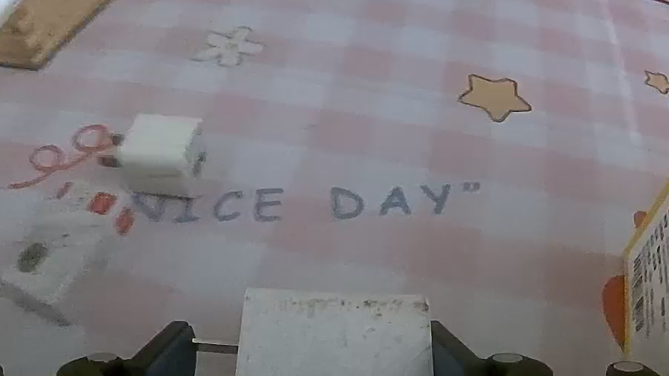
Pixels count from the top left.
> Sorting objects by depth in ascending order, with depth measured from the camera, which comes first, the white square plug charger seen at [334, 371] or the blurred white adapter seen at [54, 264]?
The white square plug charger
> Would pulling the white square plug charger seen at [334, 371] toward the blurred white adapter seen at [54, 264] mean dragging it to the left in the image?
Yes
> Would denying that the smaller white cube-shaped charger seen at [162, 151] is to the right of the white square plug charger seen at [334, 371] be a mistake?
No
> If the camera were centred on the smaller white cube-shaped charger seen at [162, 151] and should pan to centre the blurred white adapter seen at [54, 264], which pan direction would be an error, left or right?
Right
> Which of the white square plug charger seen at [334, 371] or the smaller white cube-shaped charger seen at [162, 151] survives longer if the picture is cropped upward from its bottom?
The smaller white cube-shaped charger
